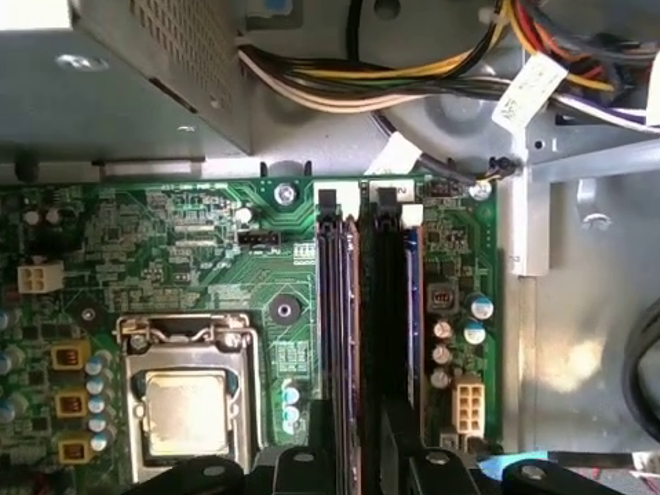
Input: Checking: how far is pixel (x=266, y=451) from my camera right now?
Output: about 12.4 cm
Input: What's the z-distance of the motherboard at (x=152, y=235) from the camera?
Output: about 20.2 cm
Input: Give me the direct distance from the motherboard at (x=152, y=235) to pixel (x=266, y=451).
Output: about 10.7 cm
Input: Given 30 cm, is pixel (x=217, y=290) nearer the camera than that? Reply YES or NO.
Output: YES
